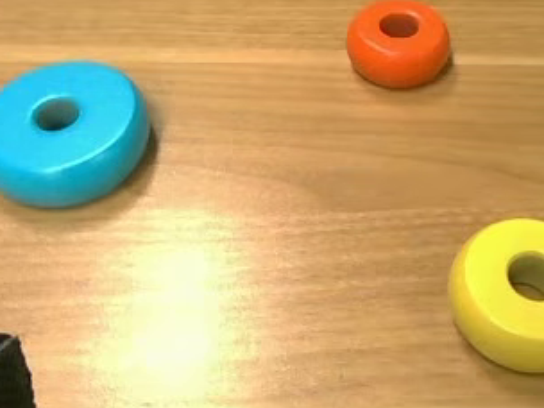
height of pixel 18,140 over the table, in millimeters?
21 millimetres
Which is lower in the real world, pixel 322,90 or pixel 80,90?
pixel 322,90
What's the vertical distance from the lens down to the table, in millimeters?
201 millimetres
